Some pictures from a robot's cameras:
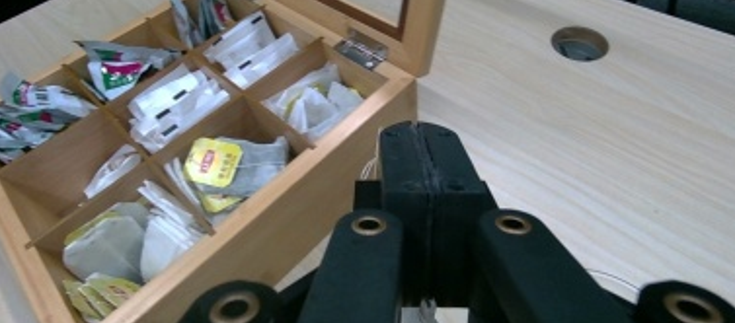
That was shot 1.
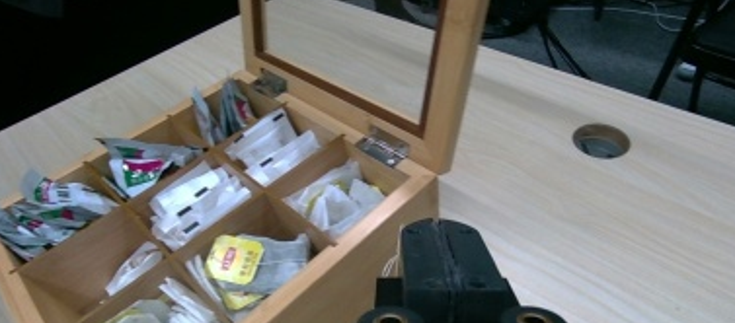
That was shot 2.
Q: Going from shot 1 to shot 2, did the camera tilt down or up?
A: up
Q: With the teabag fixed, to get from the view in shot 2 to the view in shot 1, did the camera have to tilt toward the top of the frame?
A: no
